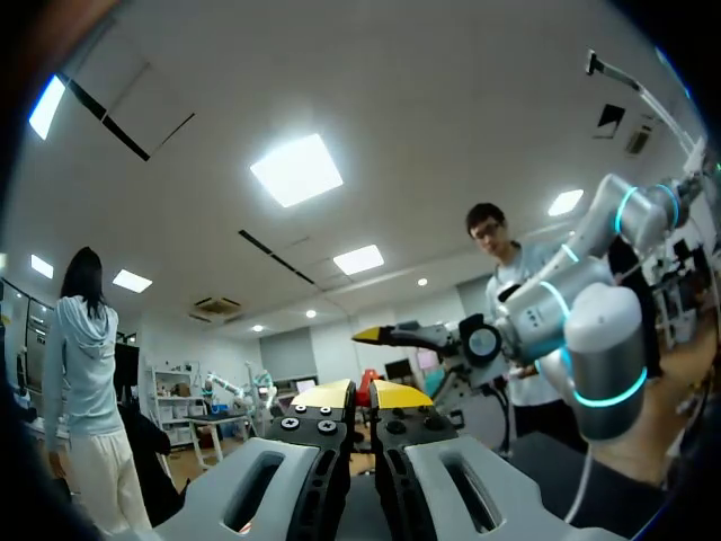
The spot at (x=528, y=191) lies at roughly 8.6 ft from the camera.
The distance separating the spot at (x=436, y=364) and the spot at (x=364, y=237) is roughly 9.7 ft.
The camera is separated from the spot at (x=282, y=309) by 14.0 ft.
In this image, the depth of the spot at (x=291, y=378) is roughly 15.9 ft.
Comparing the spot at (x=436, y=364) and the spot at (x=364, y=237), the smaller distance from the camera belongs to the spot at (x=364, y=237).
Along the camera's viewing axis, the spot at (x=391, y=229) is 9.5 ft out.
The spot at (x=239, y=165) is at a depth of 4.9 ft.
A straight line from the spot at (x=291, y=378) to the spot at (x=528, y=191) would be 18.7 ft long.
